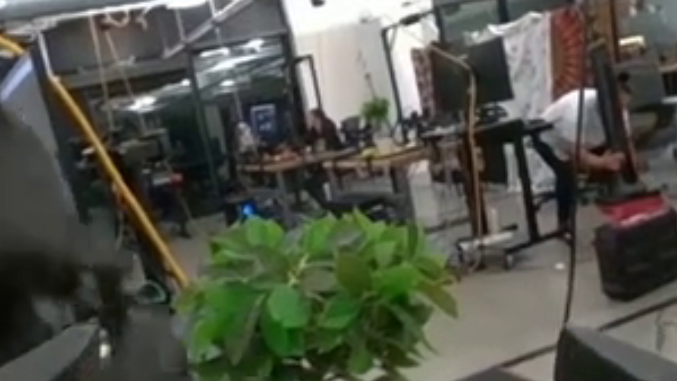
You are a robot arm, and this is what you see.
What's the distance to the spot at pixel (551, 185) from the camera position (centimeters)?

Close to 570.4 cm.

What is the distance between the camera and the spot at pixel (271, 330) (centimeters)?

Close to 53.2 cm.

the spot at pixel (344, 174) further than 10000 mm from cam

No.

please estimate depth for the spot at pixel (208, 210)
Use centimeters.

It's 560.3 cm away.

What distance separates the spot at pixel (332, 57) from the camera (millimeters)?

5803 mm.

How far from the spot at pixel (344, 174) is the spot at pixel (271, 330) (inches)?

Close to 203.9 in.

